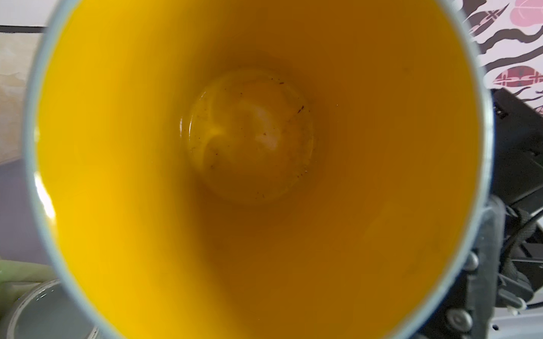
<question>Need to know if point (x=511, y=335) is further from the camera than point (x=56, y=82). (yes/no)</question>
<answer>yes</answer>
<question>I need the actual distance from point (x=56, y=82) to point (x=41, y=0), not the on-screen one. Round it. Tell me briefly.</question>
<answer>Taking depth into account, point (x=56, y=82) and point (x=41, y=0) are 0.58 metres apart.</answer>
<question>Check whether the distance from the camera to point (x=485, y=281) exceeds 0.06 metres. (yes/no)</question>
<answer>yes</answer>
